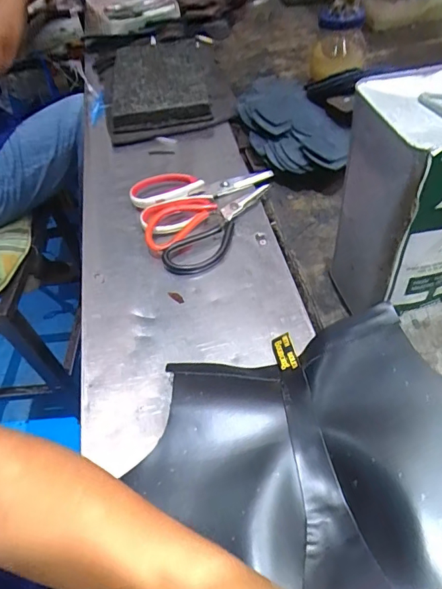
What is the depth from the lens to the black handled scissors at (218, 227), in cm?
57.5
